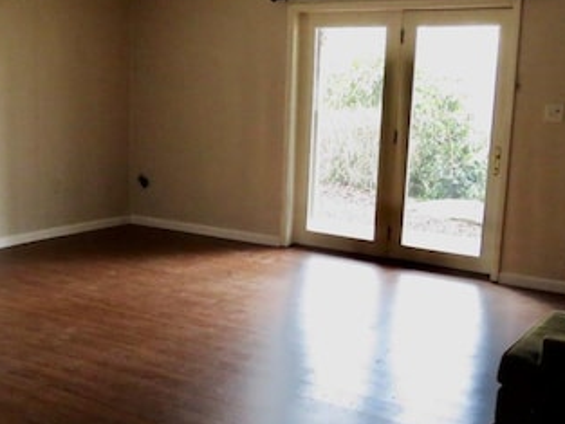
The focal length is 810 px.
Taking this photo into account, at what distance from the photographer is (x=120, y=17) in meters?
7.62

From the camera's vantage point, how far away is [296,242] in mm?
7177

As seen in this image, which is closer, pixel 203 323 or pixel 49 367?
pixel 49 367

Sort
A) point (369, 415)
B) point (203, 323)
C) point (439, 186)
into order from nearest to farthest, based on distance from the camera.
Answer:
1. point (369, 415)
2. point (203, 323)
3. point (439, 186)

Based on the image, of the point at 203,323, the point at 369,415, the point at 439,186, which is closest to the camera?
the point at 369,415

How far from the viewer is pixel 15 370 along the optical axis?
12.7 ft

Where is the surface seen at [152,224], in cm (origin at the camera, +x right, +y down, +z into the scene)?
(-127, 12, 788)

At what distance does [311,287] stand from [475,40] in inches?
85.2

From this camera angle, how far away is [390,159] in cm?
654

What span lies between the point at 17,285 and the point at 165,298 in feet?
3.54

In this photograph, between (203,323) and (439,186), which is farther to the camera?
(439,186)

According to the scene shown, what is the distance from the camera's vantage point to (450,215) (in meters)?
6.38

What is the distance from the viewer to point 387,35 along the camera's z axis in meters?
6.44

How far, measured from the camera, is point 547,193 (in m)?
5.86

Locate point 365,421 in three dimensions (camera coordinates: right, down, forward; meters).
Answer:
(0.36, 0.90, 3.50)

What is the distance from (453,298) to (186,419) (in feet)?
8.72

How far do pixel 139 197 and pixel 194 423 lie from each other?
15.8 ft

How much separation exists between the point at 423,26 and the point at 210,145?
220cm

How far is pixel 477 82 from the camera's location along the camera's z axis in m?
6.13

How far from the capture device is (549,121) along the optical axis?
5.80 metres

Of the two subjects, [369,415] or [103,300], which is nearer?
[369,415]

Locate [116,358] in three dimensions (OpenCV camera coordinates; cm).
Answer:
(-86, 76, 414)

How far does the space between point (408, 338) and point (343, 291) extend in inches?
40.5
